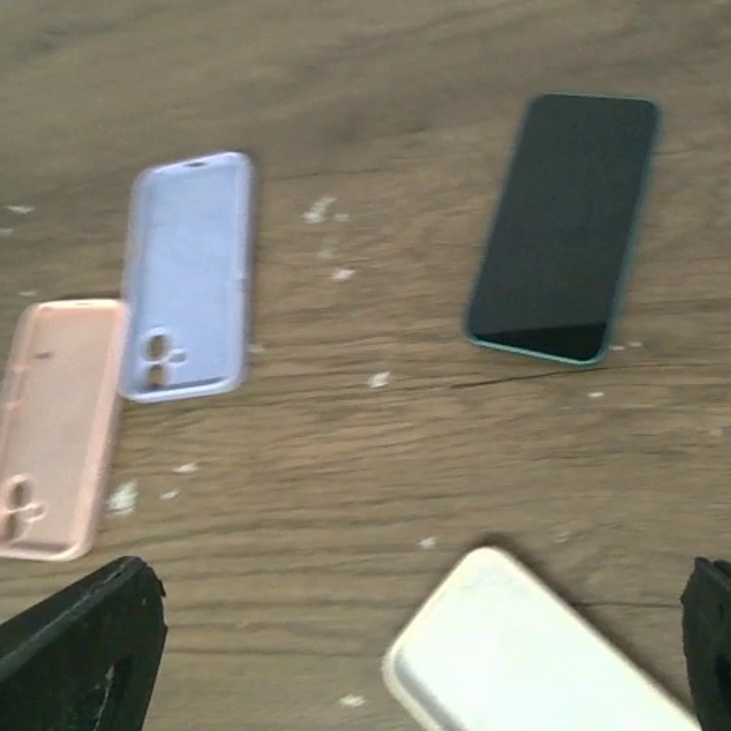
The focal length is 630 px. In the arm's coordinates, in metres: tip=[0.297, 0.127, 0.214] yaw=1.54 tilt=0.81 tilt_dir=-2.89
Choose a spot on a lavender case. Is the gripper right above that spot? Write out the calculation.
Lavender case: pixel (185, 274)
Going straight down, the gripper lands at: (547, 592)
Offset right in the image: about -0.201 m
Offset up in the image: about 0.177 m
Image right, in the arm's axes = (cos(yaw), sin(yaw)) = (cos(1.54), sin(1.54)) = (0.031, 1.000)
Image up, in the arm's axes = (-sin(yaw), cos(yaw)) = (-1.000, 0.031)
Move = offset right * image right + offset up * image up = -0.201 * (0.031, 1.000) + 0.177 * (-1.000, 0.031) = (-0.183, -0.196) m
Target = tip + move = (0.297, 0.127) + (-0.183, -0.196) = (0.114, -0.069) m
Distance to move = sqrt((-0.183)^2 + (-0.196)^2) = 0.268 m
Lined up (within 0.02 m)? 0.268 >= 0.02, so no
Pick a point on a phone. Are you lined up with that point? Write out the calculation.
Phone: pixel (556, 256)
Going straight down, the gripper lands at: (547, 592)
Offset right in the image: about 0.015 m
Offset up in the image: about 0.156 m
Image right, in the arm's axes = (cos(yaw), sin(yaw)) = (cos(1.54), sin(1.54)) = (0.031, 1.000)
Image up, in the arm's axes = (-sin(yaw), cos(yaw)) = (-1.000, 0.031)
Move = offset right * image right + offset up * image up = 0.015 * (0.031, 1.000) + 0.156 * (-1.000, 0.031) = (-0.156, 0.020) m
Target = tip + move = (0.297, 0.127) + (-0.156, 0.020) = (0.141, 0.147) m
Distance to move = sqrt((-0.156)^2 + 0.020^2) = 0.157 m
Lined up (within 0.02 m)? 0.157 >= 0.02, so no
